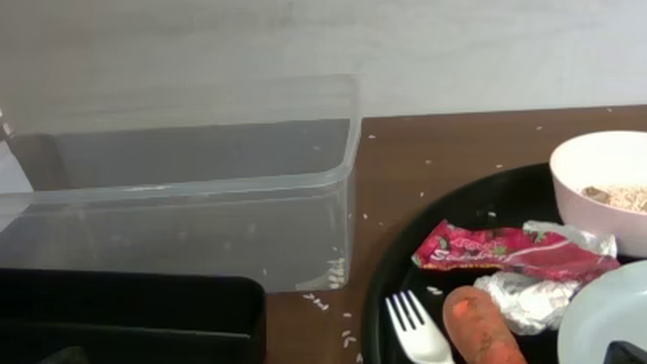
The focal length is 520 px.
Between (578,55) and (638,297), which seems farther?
(578,55)

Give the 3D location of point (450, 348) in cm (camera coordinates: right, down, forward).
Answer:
(7.3, 9.6, 29.6)

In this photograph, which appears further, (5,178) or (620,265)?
(5,178)

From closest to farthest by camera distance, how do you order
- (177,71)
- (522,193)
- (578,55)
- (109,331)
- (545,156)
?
(109,331) → (522,193) → (545,156) → (578,55) → (177,71)

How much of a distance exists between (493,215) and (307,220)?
0.169m

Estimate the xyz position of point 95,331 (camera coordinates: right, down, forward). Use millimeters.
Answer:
(-155, 102, 361)

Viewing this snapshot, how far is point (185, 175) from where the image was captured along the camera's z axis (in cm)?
52.5

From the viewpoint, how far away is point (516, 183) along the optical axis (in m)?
0.438

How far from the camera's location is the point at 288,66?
63.0cm

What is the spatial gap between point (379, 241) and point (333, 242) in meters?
0.080

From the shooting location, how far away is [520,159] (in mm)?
494

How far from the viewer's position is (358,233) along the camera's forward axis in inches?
16.72

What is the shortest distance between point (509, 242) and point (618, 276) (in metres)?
0.074

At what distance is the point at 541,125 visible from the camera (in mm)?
555

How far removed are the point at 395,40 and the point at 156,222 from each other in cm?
36.7

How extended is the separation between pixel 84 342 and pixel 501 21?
19.60 inches

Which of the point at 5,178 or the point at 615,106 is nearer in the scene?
the point at 5,178

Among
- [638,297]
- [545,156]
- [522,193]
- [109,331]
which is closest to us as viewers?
[638,297]

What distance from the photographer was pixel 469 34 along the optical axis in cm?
57.3

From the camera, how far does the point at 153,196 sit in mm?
320

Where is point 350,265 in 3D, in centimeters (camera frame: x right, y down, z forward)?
(2.1, 6.2, 38.6)

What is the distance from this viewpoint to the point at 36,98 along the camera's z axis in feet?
2.340

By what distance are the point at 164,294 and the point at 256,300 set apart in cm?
6.3
